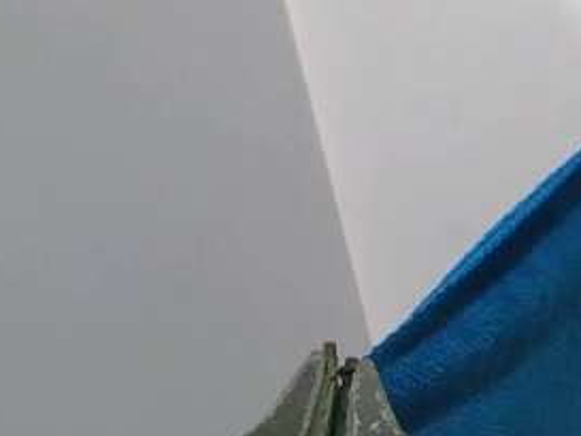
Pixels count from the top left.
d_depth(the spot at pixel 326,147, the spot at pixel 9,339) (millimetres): 324
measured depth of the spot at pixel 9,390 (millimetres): 753
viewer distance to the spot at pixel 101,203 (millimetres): 824
